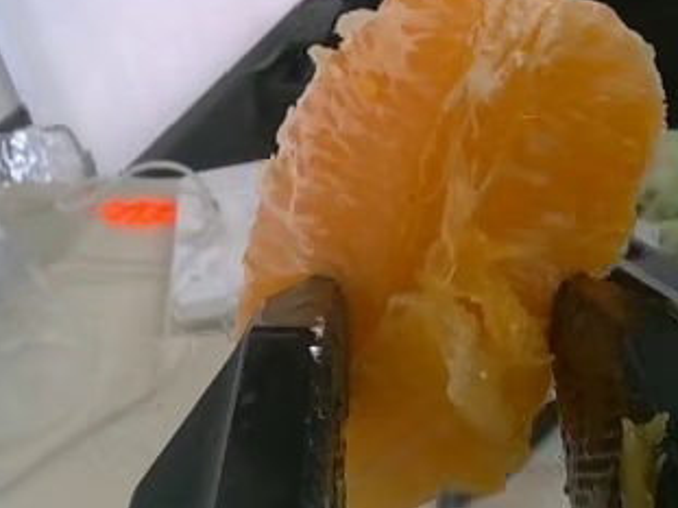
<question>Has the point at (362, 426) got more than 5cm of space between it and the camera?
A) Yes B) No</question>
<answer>A</answer>
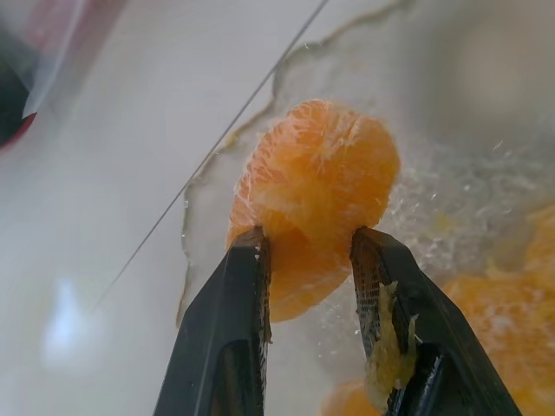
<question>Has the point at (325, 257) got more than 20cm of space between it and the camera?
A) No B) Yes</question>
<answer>A</answer>
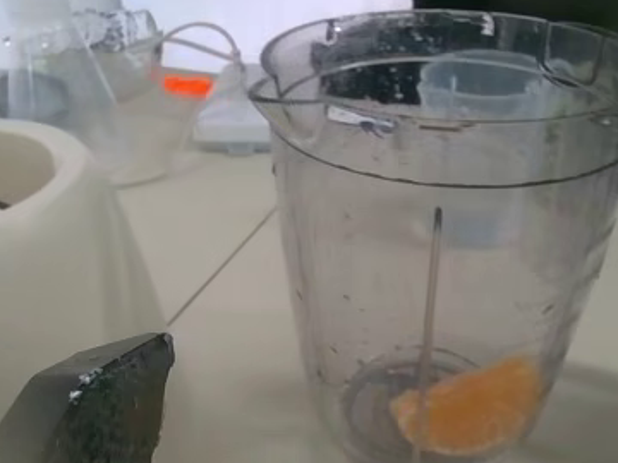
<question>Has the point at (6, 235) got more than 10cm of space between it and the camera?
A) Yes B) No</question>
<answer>A</answer>
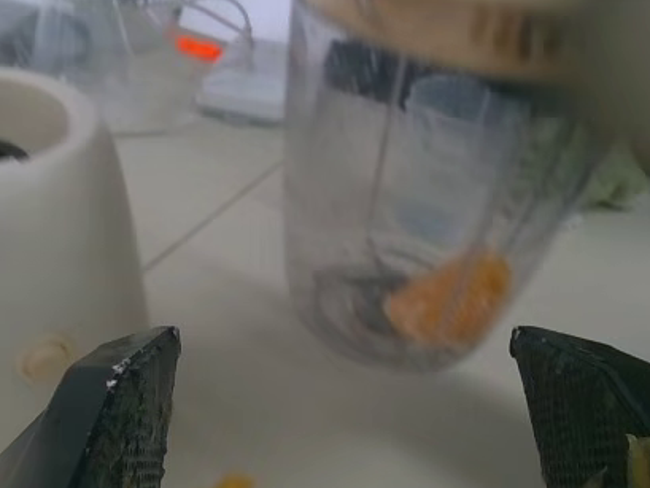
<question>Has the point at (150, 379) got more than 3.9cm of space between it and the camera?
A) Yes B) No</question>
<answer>A</answer>
